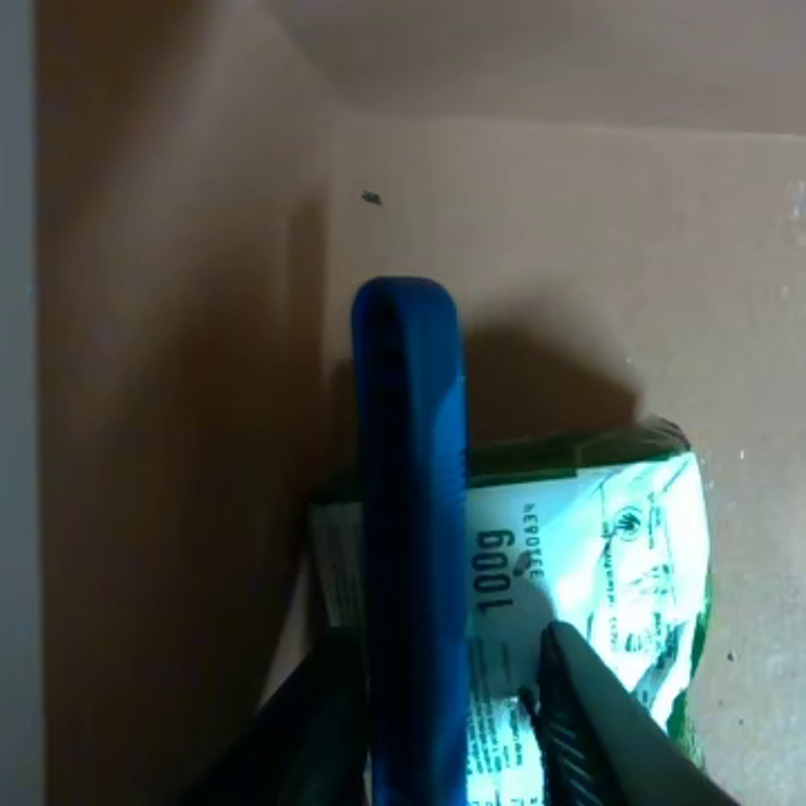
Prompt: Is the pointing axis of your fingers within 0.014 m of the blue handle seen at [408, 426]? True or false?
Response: False.

